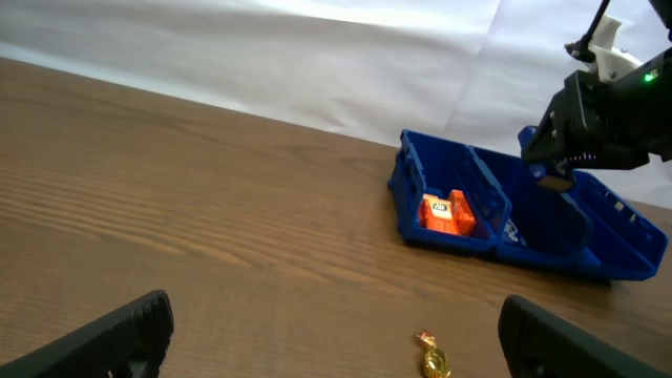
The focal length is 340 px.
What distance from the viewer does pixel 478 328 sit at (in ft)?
1.039

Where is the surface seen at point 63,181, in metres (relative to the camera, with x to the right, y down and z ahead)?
(-0.281, -0.009, 0.357)

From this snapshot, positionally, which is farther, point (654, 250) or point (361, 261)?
point (654, 250)

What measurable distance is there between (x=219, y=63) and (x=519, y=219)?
1.692 feet

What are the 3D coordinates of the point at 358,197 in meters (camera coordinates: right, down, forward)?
(0.040, 0.011, 0.456)

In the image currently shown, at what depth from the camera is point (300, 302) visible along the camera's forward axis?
297 mm

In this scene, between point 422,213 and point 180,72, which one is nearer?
point 422,213

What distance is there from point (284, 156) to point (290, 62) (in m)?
0.163

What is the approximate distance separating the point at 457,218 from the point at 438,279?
0.277 feet

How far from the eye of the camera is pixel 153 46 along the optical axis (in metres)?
0.548

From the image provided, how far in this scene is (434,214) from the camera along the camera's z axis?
404 mm

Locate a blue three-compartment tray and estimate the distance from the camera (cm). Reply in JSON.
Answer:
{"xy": [404, 189], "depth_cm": 42.1}

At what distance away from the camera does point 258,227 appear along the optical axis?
36.5cm

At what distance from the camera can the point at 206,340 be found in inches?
9.88

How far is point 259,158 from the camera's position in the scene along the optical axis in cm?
48.4

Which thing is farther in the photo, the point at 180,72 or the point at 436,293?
the point at 180,72

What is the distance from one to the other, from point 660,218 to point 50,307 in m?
0.892

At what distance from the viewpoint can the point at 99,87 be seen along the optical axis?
21.92 inches

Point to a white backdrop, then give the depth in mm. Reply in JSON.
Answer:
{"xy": [263, 53], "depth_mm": 542}
